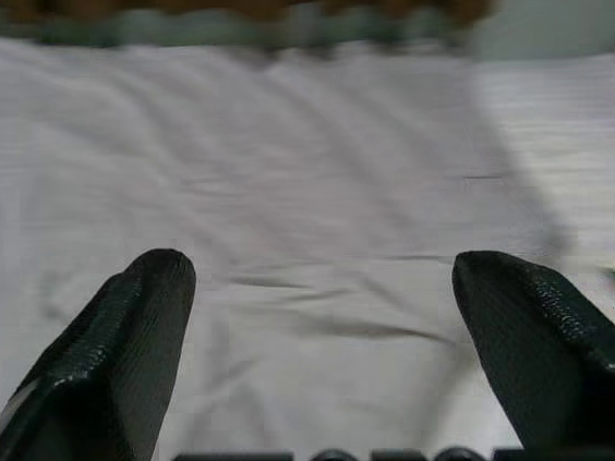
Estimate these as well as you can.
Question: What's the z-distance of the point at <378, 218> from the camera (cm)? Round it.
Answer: 55 centimeters.

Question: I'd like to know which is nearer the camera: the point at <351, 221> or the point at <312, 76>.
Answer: The point at <351, 221>.

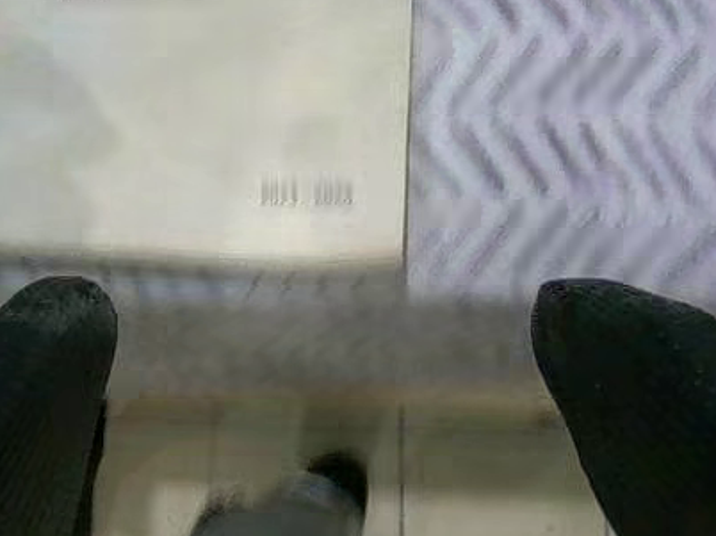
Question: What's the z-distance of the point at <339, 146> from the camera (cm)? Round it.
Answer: 28 centimeters.

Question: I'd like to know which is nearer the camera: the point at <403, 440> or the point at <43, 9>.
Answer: The point at <43, 9>.

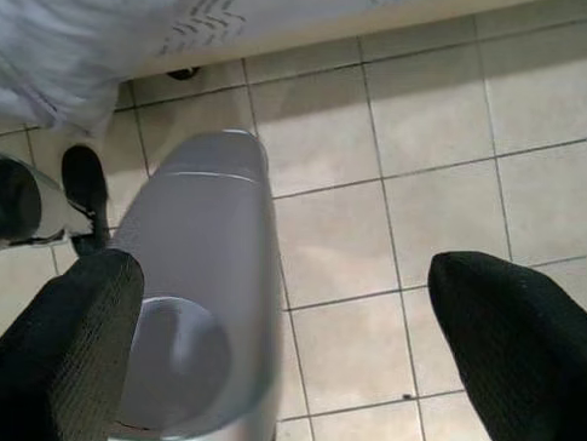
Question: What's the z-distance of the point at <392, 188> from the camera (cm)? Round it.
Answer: 76 centimeters.

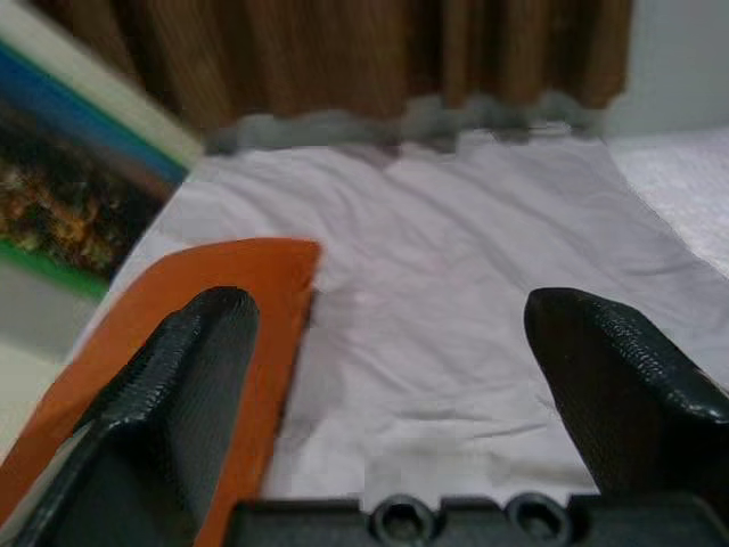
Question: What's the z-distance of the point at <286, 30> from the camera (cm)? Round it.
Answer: 87 centimeters.

